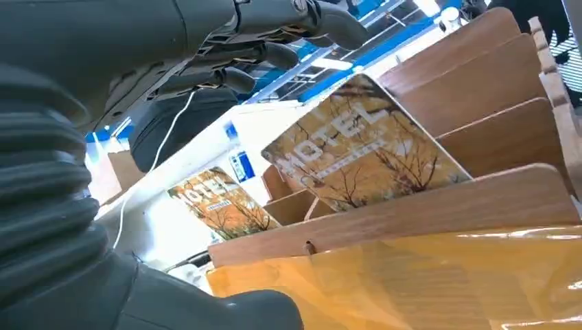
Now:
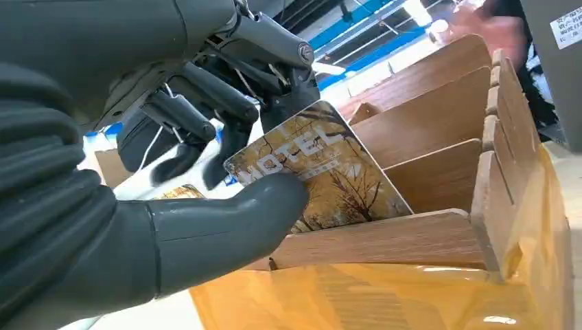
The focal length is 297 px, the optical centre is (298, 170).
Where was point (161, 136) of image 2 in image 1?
[173, 134]
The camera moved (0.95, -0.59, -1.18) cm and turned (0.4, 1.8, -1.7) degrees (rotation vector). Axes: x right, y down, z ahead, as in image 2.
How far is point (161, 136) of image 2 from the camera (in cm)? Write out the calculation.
In image 1: (173, 134)
Lens distortion: small
Without the rotation = (173, 134) rotated by (-0.4, -1.8, 1.7) degrees = (163, 132)
Disparity in y = 132 - 136 = -4 px, too small to triangulate
Depth by eye ~ 62.9 cm
